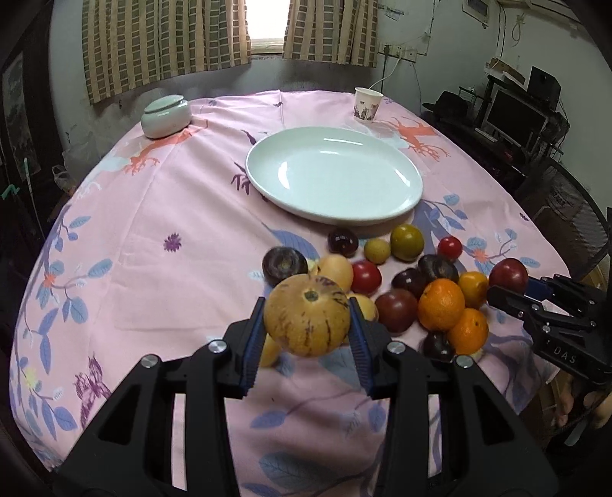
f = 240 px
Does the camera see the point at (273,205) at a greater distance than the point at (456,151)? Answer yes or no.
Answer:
No.
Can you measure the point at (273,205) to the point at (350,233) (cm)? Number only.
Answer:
10.4
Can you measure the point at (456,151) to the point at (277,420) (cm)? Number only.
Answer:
59.9
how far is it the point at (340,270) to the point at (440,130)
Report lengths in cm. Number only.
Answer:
131.9
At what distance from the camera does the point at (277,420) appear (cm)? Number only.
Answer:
13.2
